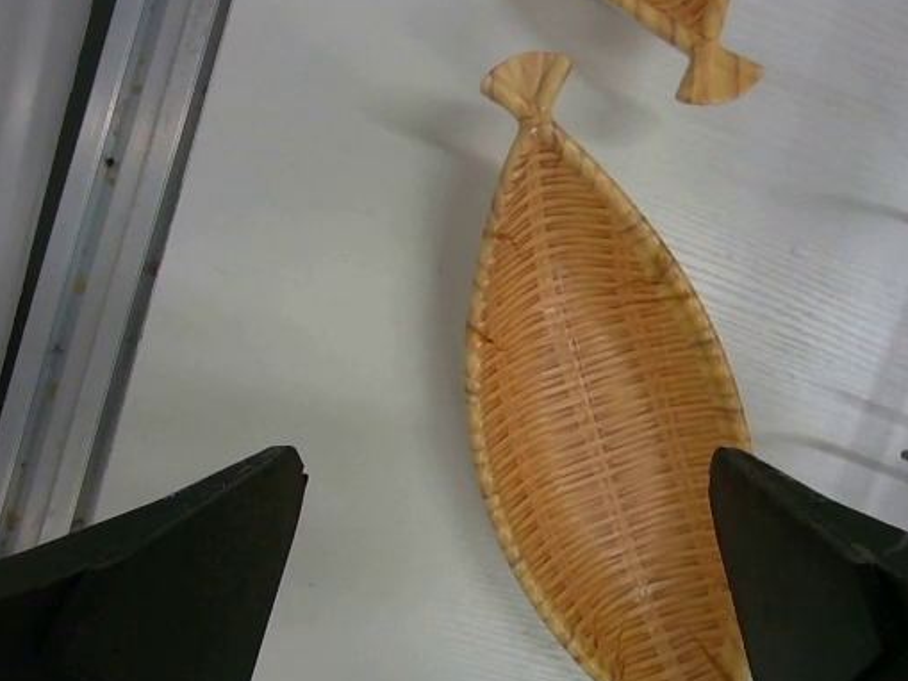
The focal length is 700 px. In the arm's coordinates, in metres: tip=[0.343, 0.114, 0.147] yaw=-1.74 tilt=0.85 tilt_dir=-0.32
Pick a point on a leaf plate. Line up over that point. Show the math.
Leaf plate: pixel (600, 414)
Spot straight below the gripper: (478, 417)
Offset right in the picture ≈ 0.052 m
Offset up in the picture ≈ -0.002 m
Picture right, in the arm's axes = (cos(yaw), sin(yaw)) = (cos(-1.74), sin(-1.74)) = (-0.168, -0.986)
Picture up, in the arm's axes = (-sin(yaw), cos(yaw)) = (0.986, -0.168)
Move = offset right * picture right + offset up * picture up = 0.052 * (-0.168, -0.986) + (-0.002) * (0.986, -0.168) = (-0.011, -0.051) m
Goal = tip + move = (0.343, 0.114) + (-0.011, -0.051) = (0.332, 0.063) m
Length of the move = sqrt((-0.011)^2 + (-0.051)^2) = 0.052 m
Lined up to begin with (within 0.02 m)? 0.052 >= 0.02, so no
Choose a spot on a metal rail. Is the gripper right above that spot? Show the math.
Metal rail: pixel (100, 236)
Spot straight below the gripper: (478, 417)
Offset right in the picture ≈ -0.155 m
Offset up in the picture ≈ 0.075 m
Picture right, in the arm's axes = (cos(yaw), sin(yaw)) = (cos(-1.74), sin(-1.74)) = (-0.168, -0.986)
Picture up, in the arm's axes = (-sin(yaw), cos(yaw)) = (0.986, -0.168)
Move = offset right * picture right + offset up * picture up = -0.155 * (-0.168, -0.986) + 0.075 * (0.986, -0.168) = (0.100, 0.140) m
Goal = tip + move = (0.343, 0.114) + (0.100, 0.140) = (0.443, 0.254) m
Length of the move = sqrt(0.100^2 + 0.140^2) = 0.172 m
Lined up (within 0.02 m)? 0.172 >= 0.02, so no
